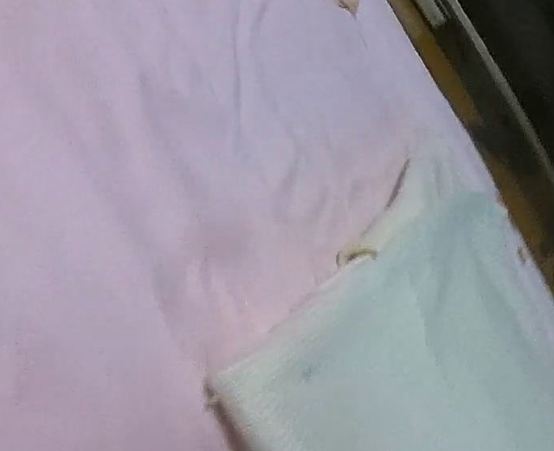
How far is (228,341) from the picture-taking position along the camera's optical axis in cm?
15.1

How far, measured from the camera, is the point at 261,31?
0.805ft

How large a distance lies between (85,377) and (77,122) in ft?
0.21

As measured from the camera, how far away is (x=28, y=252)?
4.68 inches

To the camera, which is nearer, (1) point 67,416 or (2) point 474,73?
(1) point 67,416

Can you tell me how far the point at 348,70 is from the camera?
11.85 inches

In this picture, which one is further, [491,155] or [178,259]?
[491,155]

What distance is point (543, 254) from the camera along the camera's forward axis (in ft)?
2.74

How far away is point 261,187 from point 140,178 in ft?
0.16

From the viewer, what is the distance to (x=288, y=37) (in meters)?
0.26

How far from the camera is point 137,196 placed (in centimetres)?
15.1

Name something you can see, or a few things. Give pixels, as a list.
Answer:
- small pale mint garment [420, 360]

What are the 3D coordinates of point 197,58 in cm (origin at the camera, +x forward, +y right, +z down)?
(20.0, -2.8, -5.7)

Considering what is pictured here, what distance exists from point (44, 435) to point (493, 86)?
87.0 centimetres

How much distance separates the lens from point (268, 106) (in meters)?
0.22

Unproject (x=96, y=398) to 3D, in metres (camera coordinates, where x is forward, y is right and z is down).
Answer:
(0.115, -0.037, 0.033)

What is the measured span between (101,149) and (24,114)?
2.3 cm

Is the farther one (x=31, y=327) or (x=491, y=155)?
(x=491, y=155)
